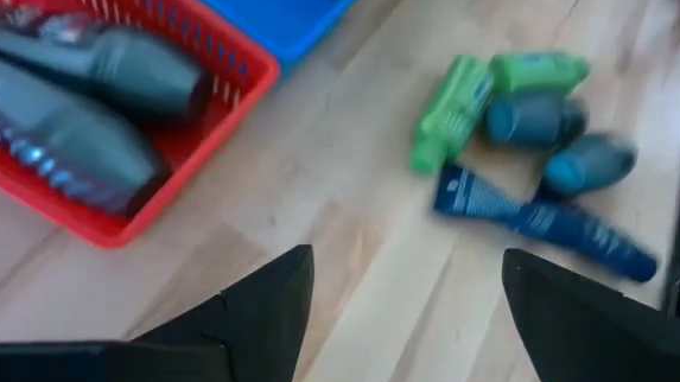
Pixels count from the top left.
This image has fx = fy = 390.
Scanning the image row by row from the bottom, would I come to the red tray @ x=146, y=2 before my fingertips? no
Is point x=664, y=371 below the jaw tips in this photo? yes
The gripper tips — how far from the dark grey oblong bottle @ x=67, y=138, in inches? 6.0 in
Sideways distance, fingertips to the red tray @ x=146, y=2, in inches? left: 5.0 in
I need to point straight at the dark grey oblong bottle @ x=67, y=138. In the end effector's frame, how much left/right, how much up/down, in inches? left: 5.5 in; up: 0.9 in
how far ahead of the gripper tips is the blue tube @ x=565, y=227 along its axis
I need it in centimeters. 14.4 cm
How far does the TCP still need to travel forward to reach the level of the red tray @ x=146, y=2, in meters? 0.117 m
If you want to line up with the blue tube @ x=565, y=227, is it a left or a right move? right
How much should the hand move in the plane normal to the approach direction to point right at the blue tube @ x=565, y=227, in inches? right: 4.7 in; down: 2.1 in
